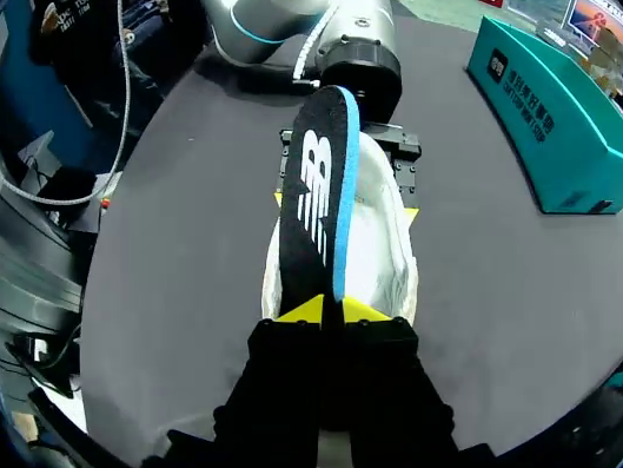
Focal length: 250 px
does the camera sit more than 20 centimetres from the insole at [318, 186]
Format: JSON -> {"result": false}
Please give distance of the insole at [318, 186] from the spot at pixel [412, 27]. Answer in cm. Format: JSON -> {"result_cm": 72.6}
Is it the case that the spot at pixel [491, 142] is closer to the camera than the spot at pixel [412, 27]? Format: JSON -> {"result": true}
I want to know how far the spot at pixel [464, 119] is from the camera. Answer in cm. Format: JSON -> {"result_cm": 30.6}
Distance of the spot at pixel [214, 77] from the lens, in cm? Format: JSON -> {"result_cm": 39.1}
